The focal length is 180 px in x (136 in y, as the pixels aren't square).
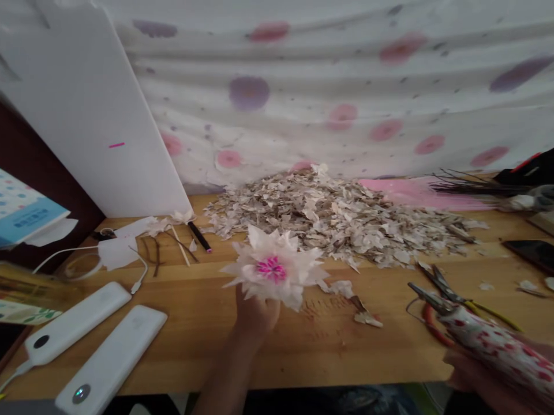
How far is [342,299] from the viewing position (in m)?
0.346

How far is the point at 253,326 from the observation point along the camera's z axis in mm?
223

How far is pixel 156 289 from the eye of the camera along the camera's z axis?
35.0 cm

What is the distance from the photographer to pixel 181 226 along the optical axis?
49.1 cm

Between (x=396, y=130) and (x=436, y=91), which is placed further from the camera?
(x=396, y=130)

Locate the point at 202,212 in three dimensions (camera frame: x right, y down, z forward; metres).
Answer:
(-0.242, 0.020, 0.560)

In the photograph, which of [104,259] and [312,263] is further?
[104,259]

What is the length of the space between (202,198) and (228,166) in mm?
185

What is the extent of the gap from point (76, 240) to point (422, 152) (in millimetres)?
1109

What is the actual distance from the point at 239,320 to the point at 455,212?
2.096ft

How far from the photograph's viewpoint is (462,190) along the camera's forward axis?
60.7 centimetres

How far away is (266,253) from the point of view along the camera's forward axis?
0.615 feet

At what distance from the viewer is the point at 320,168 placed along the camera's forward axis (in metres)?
0.600

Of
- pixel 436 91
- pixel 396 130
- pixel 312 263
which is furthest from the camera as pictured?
pixel 396 130

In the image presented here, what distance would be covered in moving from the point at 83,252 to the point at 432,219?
911 millimetres

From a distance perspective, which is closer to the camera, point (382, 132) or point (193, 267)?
point (193, 267)

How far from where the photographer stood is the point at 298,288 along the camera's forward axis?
180 millimetres

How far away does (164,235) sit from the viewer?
46.6 cm

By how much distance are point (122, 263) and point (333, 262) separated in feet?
1.619

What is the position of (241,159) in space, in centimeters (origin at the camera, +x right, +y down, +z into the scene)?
(-11.1, -19.7, 55.6)

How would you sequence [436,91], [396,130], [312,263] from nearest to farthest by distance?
1. [312,263]
2. [436,91]
3. [396,130]

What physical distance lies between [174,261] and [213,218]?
185 mm

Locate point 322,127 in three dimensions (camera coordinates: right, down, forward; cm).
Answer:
(12.1, -28.8, 51.7)
